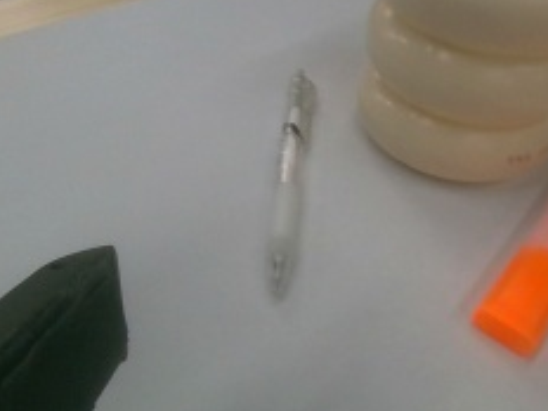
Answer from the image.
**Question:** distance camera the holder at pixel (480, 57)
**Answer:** 192 mm

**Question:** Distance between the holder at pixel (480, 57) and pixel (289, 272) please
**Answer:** 110 mm

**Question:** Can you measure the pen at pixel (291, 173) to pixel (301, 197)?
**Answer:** 13 mm

